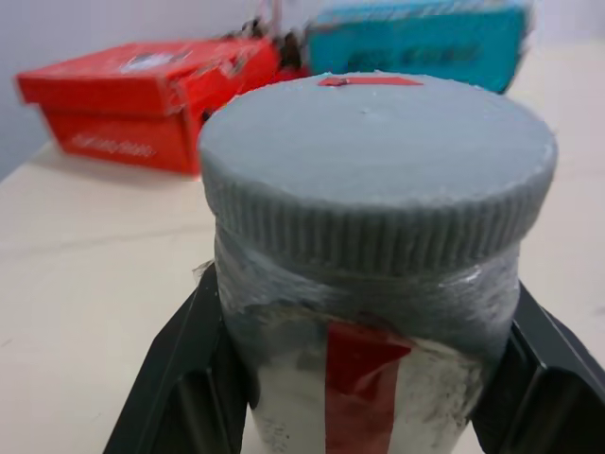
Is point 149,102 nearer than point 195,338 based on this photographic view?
No

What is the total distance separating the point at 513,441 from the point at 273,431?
0.043 m

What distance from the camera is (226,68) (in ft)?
1.167

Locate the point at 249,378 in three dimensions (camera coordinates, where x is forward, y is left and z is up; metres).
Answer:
(0.068, 0.010, -0.028)

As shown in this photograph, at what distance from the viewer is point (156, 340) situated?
0.210 ft

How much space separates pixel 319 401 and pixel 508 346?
3.3 centimetres

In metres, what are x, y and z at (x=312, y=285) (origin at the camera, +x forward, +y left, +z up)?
(0.053, -0.001, -0.008)

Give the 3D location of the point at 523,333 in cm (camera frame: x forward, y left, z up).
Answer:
(6.1, -3.7, -1.7)

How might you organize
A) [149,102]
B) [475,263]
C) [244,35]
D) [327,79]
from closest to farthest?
1. [475,263]
2. [327,79]
3. [149,102]
4. [244,35]

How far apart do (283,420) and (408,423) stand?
0.022 m

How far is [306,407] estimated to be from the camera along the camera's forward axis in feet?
0.206

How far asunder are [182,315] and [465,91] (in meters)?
0.065

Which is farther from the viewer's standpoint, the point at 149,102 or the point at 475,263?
the point at 149,102

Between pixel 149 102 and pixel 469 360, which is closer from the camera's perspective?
pixel 469 360

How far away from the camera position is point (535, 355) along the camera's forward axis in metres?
0.058

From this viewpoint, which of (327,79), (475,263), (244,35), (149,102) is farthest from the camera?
(244,35)

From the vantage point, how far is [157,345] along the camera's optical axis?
0.208 feet

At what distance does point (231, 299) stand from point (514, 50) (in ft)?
1.572

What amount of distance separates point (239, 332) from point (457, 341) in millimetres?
34

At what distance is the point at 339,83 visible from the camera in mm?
69

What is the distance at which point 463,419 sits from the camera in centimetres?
6.7

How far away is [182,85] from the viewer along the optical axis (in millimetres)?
314

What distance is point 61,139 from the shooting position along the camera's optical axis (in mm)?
429
